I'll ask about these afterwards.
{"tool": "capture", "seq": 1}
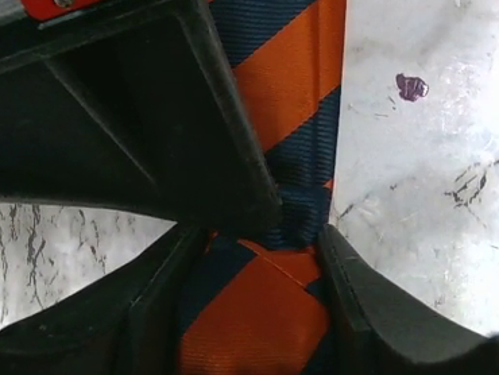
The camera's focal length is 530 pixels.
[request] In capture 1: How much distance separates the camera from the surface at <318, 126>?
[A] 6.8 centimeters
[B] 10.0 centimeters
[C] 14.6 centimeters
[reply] [C] 14.6 centimeters
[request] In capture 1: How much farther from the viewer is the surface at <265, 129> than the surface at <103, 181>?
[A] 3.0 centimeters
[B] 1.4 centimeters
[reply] [A] 3.0 centimeters
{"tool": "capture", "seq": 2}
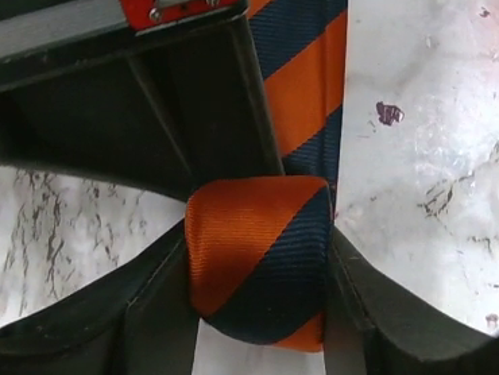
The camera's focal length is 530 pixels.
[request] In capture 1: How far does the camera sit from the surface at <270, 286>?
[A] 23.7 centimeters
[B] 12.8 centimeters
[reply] [B] 12.8 centimeters
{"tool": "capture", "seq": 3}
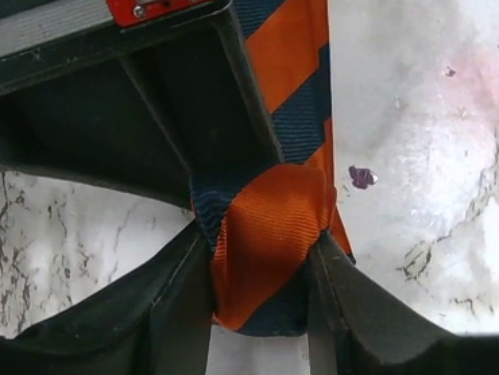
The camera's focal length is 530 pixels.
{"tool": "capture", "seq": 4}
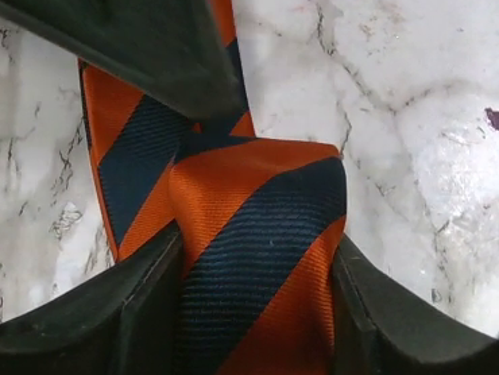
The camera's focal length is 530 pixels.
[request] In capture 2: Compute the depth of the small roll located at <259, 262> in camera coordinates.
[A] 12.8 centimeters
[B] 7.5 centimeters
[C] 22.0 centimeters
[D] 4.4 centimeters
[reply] [A] 12.8 centimeters
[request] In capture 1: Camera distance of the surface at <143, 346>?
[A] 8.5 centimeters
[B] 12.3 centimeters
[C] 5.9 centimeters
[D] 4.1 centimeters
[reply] [A] 8.5 centimeters
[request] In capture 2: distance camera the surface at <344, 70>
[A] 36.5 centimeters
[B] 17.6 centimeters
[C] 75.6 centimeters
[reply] [B] 17.6 centimeters
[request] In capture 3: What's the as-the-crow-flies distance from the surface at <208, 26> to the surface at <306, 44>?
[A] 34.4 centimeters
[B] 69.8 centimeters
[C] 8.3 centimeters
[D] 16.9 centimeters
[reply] [C] 8.3 centimeters
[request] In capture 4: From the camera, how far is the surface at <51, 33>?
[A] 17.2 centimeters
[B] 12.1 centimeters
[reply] [B] 12.1 centimeters
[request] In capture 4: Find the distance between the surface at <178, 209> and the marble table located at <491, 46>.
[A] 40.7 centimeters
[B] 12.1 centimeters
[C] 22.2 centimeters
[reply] [B] 12.1 centimeters
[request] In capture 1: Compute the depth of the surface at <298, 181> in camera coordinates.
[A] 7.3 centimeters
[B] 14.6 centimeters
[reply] [B] 14.6 centimeters
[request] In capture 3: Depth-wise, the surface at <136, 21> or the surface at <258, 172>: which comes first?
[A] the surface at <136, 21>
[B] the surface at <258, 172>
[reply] [A] the surface at <136, 21>
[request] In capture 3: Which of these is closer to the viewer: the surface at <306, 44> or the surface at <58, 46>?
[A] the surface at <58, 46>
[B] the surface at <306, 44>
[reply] [A] the surface at <58, 46>
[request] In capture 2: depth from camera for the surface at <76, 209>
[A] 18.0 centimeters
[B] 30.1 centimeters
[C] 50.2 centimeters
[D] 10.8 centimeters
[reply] [A] 18.0 centimeters
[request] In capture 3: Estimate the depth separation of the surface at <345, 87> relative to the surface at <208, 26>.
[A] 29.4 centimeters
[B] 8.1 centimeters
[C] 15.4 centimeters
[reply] [B] 8.1 centimeters
